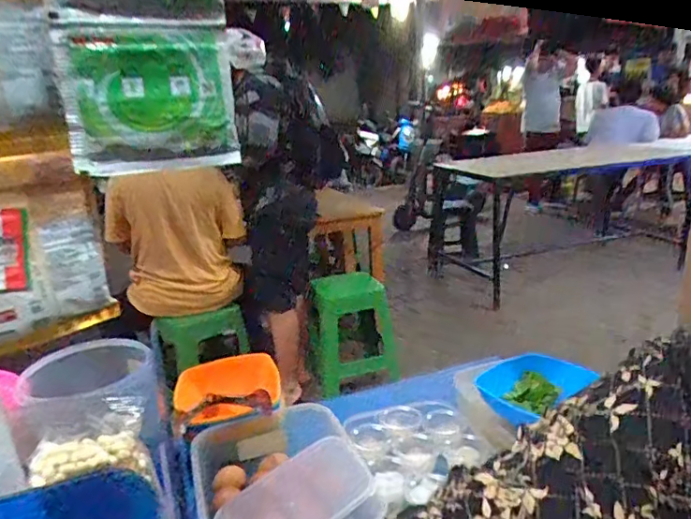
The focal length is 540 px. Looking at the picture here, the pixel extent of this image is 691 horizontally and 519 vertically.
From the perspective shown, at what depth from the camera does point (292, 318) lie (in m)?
2.263

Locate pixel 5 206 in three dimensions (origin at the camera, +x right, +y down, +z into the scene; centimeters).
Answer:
(-19.4, -3.0, 31.0)

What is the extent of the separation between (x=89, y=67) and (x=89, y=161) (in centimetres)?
5.3

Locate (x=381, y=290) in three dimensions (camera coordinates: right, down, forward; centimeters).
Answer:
(15.5, 13.5, 234.3)

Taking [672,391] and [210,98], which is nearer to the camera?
[672,391]

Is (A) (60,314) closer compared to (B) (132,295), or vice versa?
(A) (60,314)

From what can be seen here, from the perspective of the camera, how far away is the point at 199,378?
37.40 inches

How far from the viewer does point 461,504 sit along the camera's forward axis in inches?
9.13

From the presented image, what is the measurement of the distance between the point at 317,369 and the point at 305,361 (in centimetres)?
14.2

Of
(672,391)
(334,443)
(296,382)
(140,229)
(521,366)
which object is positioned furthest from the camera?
(296,382)

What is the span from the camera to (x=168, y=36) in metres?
0.320

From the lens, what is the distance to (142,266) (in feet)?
6.580

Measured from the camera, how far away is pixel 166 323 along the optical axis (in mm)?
2186

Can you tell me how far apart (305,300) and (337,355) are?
1.324 feet

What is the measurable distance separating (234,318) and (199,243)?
0.371m

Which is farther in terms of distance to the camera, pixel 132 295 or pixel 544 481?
pixel 132 295

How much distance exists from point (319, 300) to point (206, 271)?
48.2cm

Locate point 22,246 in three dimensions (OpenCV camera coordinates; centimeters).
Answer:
(-18.9, -0.7, 31.7)

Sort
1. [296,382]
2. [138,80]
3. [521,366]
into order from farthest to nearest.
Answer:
[296,382] > [521,366] > [138,80]

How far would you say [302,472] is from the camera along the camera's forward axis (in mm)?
712

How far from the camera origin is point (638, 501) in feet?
0.788

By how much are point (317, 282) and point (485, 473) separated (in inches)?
75.61

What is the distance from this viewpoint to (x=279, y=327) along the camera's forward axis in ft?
7.400
